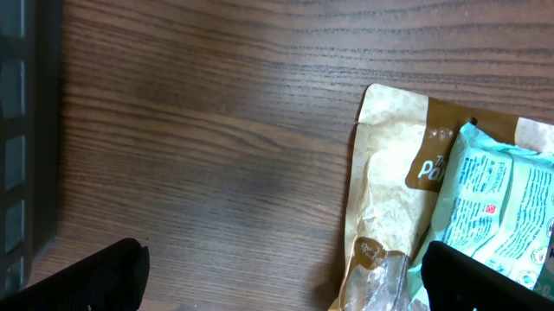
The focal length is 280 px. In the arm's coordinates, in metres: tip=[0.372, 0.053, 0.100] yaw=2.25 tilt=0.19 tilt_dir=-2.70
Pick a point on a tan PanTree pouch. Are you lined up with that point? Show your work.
Tan PanTree pouch: at (410, 123)
Going straight down, the gripper lands at: (269, 163)
Gap right in the image ~ 0.094 m
Gap up in the image ~ 0.030 m
Image right, in the arm's axes = (cos(yaw), sin(yaw)) = (cos(2.25), sin(2.25)) = (-0.628, 0.778)
Image up, in the arm's axes = (-sin(yaw), cos(yaw)) = (-0.778, -0.628)
Move = gap right * image right + gap up * image up = 0.094 * (-0.628, 0.778) + 0.030 * (-0.778, -0.628) = (-0.082, 0.054) m
Target = tip + move = (0.372, 0.053) + (-0.082, 0.054) = (0.290, 0.107) m
Distance to move = sqrt((-0.082)**2 + 0.054**2) = 0.098 m
Lined up (within 0.02 m)? 0.098 >= 0.02, so no
